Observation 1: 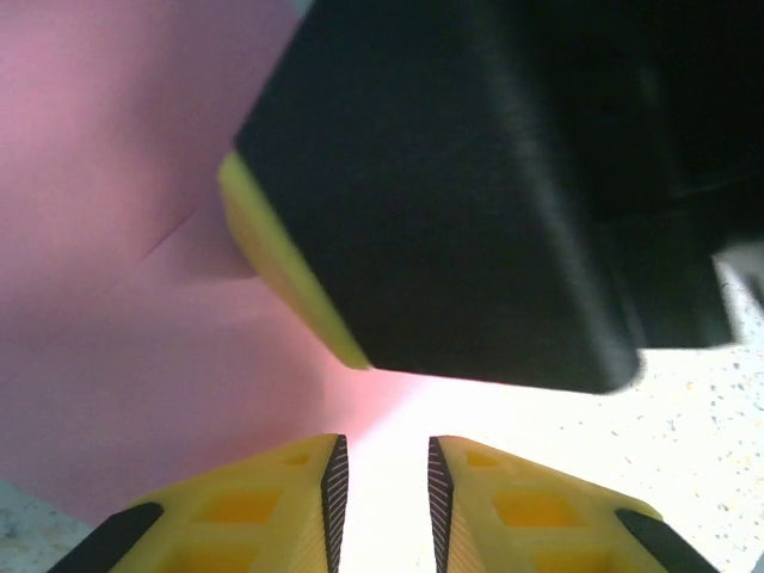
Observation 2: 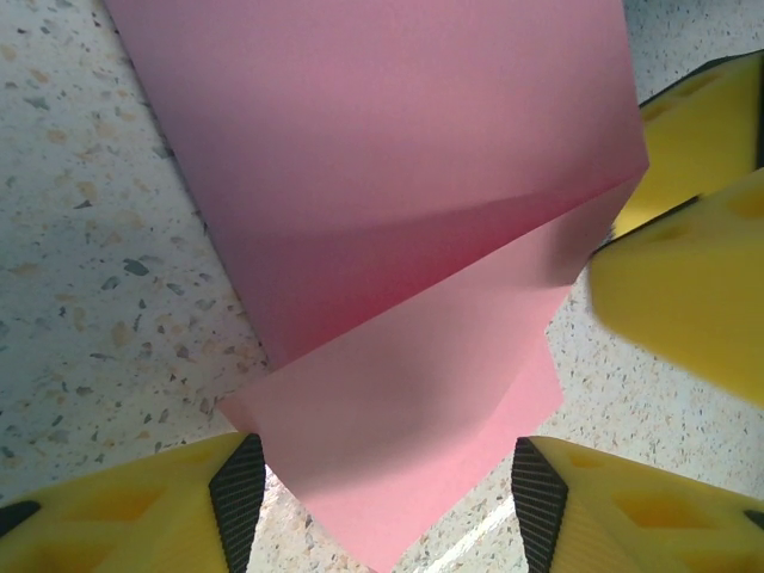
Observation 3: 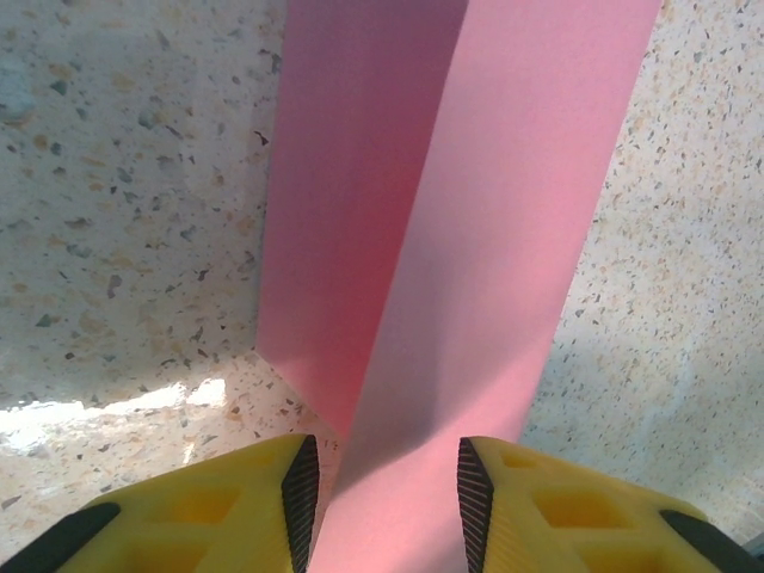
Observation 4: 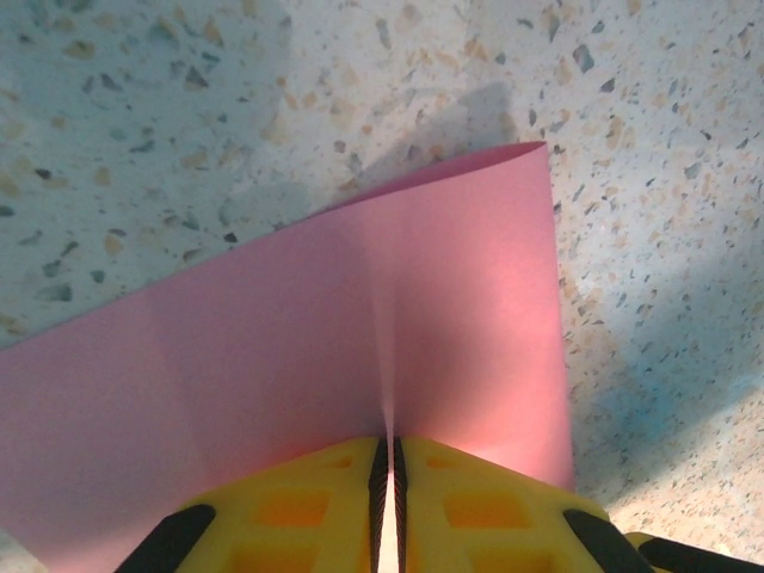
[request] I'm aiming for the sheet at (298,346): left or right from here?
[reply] left
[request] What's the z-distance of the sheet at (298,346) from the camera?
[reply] 3.0 inches
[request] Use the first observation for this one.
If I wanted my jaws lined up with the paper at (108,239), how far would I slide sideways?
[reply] left: 2.0 inches
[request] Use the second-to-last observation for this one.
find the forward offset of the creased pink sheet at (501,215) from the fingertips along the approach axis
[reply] 1.1 inches
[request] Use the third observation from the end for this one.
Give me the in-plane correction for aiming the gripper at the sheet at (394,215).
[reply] right: 0.0 inches, then up: 1.5 inches
